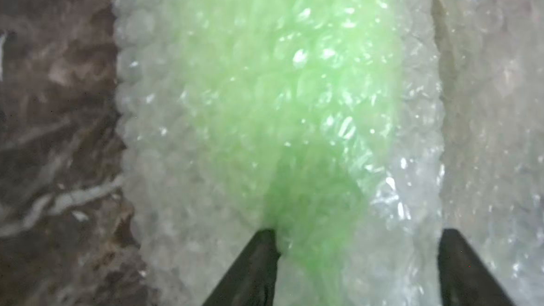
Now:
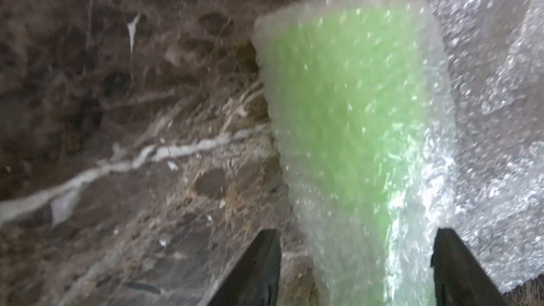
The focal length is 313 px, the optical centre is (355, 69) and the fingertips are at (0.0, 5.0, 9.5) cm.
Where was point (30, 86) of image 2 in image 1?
out of view
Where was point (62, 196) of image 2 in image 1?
out of view
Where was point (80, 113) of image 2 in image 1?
out of view
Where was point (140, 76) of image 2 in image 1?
[18, 110]
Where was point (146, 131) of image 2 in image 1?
[36, 178]
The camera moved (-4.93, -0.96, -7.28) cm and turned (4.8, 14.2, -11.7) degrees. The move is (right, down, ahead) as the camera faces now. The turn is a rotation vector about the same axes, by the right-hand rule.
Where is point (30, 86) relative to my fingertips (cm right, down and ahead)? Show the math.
Match in image 1: out of view, so can't triangulate
Depth by eye ≈ 13.3 cm
Right of the camera = (x - centre x) · depth / focal length = (30 - 355) · 13.3 / 313 = -13.8 cm
Down from the camera = (y - centre y) · depth / focal length = (86 - 69) · 13.3 / 313 = 0.7 cm
Offset = (right, down, depth) - fingertips = (-13.8, 0.7, 13.3) - (0.0, 5.0, 9.5) = (-13.8, -4.3, 3.8) cm
Would the fingertips close on that exact spot? no
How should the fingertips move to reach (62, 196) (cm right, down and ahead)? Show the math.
Match in image 1: out of view, so can't triangulate
Depth by eye ≈ 13.4 cm
Right of the camera ≈ -12.6 cm
Down from the camera ≈ 5.1 cm
Offset = (right, down, depth) - fingertips = (-12.6, 5.1, 13.4) - (0.0, 5.0, 9.5) = (-12.6, 0.1, 3.9) cm
Would the fingertips close on that exact spot? no
